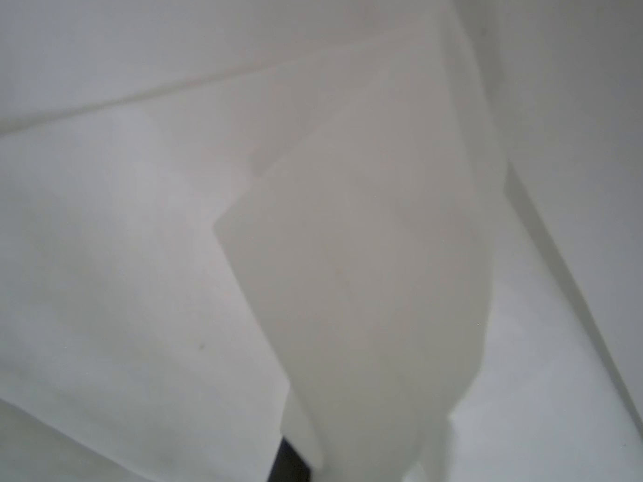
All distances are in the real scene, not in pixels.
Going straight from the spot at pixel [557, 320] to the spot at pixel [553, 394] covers 43 millimetres.
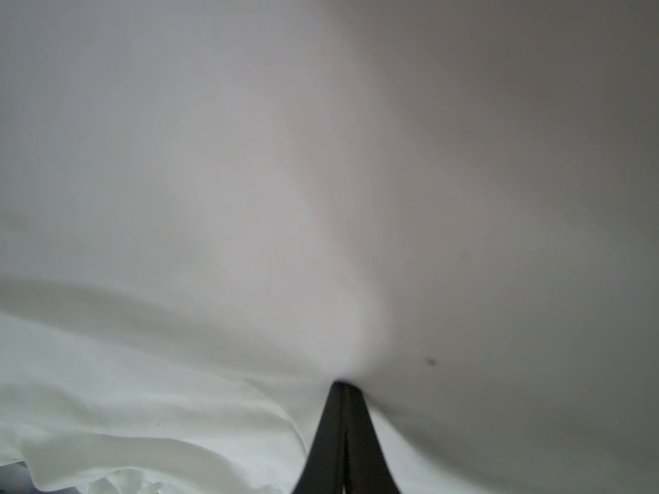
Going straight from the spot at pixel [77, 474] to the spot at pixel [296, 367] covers 202 millimetres.
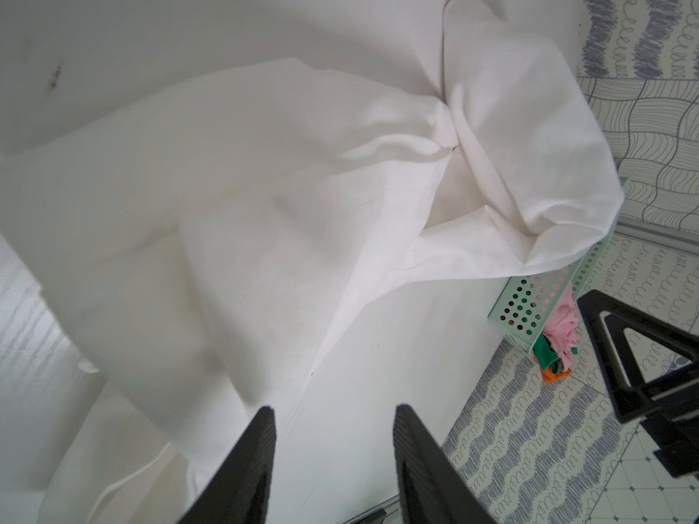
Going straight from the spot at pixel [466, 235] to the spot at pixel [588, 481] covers 664 millimetres.
